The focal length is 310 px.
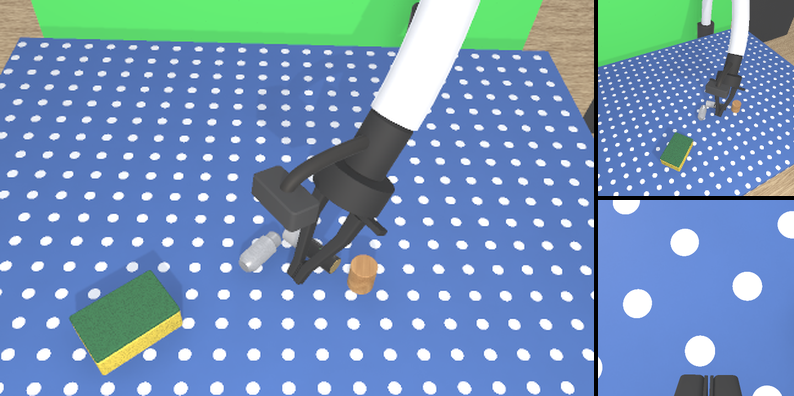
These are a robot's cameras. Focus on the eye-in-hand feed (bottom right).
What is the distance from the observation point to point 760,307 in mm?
130

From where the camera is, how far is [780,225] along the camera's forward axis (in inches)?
5.31

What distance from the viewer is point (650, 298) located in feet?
0.45

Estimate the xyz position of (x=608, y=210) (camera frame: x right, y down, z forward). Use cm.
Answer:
(-4.0, -4.0, 14.5)

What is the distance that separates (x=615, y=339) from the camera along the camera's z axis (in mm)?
135

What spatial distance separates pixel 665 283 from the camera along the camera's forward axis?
0.14m

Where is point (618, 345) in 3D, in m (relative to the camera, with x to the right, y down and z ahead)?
(-0.033, 0.020, 0.134)

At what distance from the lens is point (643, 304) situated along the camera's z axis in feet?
0.45

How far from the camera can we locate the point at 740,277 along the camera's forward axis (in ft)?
0.44

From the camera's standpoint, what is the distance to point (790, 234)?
0.13 m

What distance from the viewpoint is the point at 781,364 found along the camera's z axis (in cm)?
12.5
